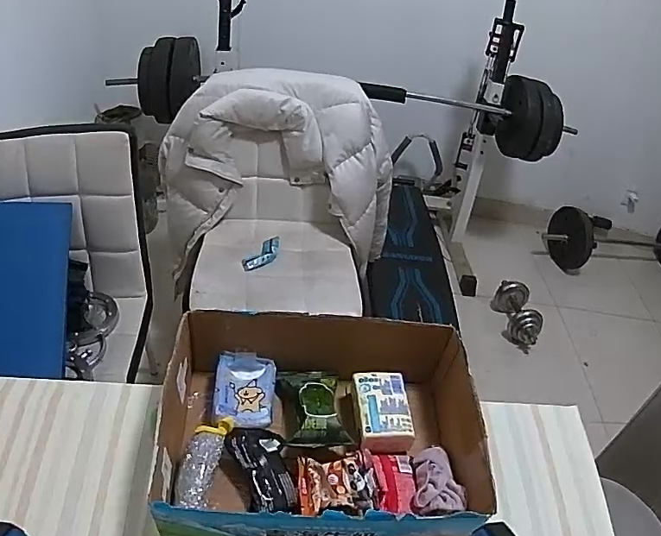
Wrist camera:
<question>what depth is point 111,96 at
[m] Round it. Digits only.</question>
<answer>1.8</answer>
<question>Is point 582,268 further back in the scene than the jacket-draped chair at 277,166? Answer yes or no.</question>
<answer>yes</answer>
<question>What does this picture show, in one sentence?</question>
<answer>It shows an open cardboard box of assorted small items in front of a jacket-draped chair, with weightlifting equipment in the background.</answer>
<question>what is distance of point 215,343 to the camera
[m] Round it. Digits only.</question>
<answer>0.6</answer>
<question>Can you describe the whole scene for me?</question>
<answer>An open cardboard box holding packaged goods, a clear bottle with a yellow top and some fabric items sits at a table with a striped cover. Behind it is a pale chair with a white puffer jacket draped over its back. Further back are a barbell on a rack, a bench and dumbbells on a tiled floor.</answer>
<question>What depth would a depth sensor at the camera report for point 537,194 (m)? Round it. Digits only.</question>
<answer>2.4</answer>
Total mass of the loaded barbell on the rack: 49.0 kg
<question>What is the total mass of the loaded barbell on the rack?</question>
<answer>49.0 kg</answer>
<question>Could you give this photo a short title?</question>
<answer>Box of Goods in a Home Gym</answer>
